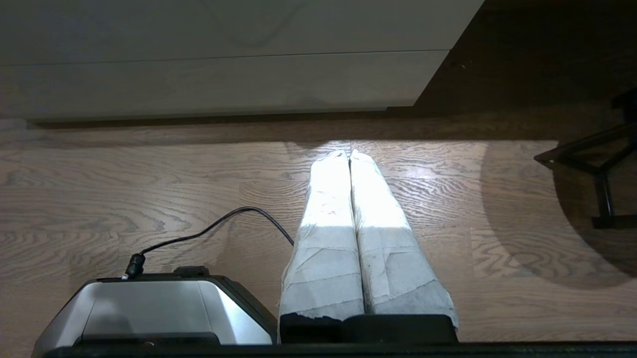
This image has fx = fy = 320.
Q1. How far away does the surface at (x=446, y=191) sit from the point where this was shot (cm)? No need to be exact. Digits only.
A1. 83

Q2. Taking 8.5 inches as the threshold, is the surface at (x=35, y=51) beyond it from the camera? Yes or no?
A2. Yes.

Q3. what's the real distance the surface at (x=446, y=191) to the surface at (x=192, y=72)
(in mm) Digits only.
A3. 657

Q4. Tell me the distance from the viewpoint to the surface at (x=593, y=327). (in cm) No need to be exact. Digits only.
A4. 78

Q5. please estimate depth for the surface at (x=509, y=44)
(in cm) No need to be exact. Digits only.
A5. 89

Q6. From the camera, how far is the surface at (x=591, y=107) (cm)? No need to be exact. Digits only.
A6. 86

